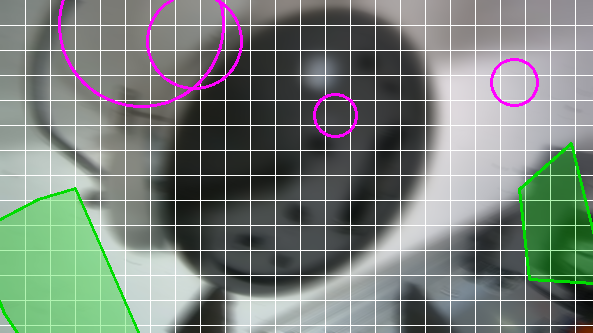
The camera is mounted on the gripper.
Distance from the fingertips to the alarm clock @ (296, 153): 4.6cm.
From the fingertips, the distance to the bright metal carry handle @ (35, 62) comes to 12.9cm.
